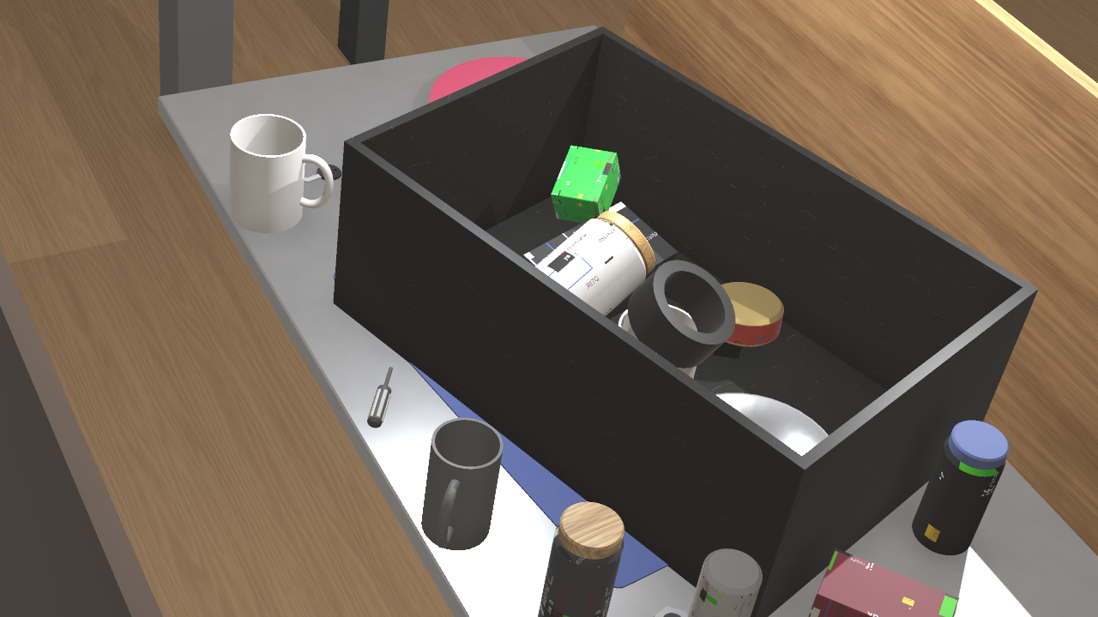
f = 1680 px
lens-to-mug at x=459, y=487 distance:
156 centimeters.
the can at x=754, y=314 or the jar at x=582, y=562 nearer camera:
The jar.
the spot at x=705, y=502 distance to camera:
156 centimeters.
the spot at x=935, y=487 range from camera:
166 centimeters.
